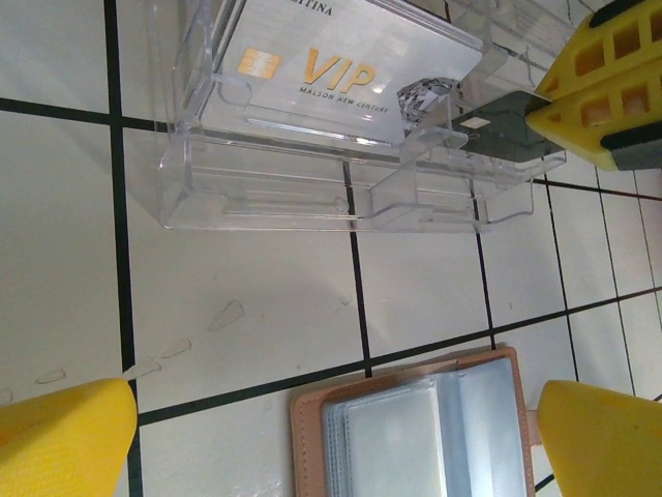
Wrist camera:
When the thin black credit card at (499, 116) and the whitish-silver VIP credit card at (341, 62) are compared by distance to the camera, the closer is the whitish-silver VIP credit card.
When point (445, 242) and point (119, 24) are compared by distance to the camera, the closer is point (119, 24).
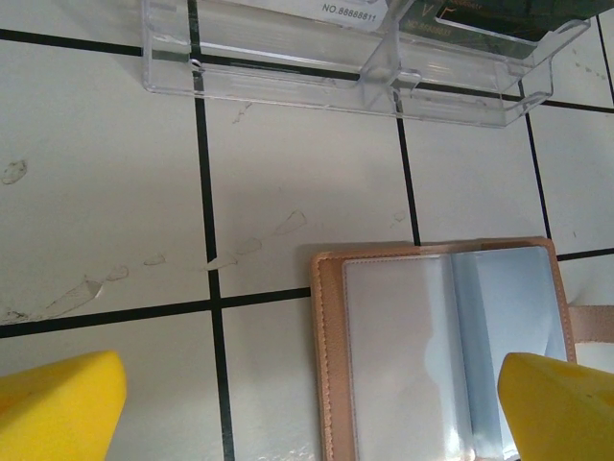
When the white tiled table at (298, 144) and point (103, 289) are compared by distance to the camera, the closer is point (103, 289).
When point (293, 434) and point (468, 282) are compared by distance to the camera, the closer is point (293, 434).
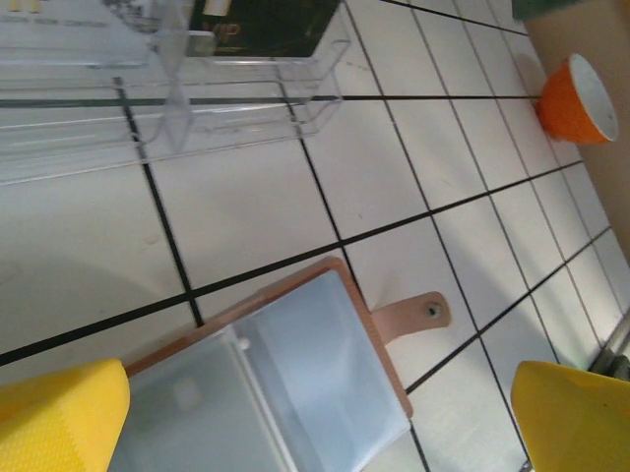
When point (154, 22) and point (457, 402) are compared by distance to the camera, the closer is point (154, 22).
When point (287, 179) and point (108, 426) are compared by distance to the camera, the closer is point (108, 426).
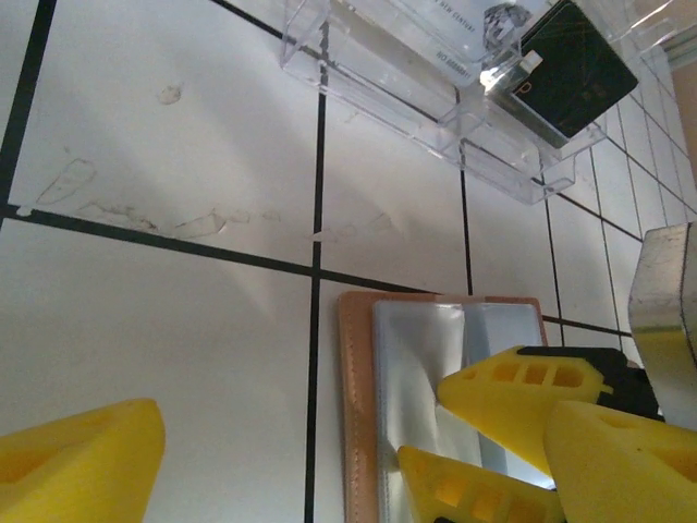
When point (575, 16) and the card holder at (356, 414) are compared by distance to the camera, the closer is the card holder at (356, 414).
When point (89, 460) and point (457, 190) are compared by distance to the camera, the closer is point (89, 460).
